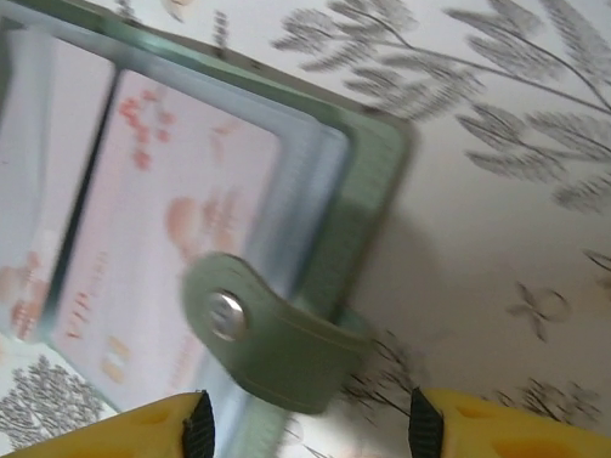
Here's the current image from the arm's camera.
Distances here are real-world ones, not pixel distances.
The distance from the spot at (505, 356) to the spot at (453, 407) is 0.022 m.
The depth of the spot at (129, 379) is 0.133 m.
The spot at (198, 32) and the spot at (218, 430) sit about 0.107 m from each other.
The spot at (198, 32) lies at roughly 0.127 m from the camera.
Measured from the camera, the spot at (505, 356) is 0.095 m away.
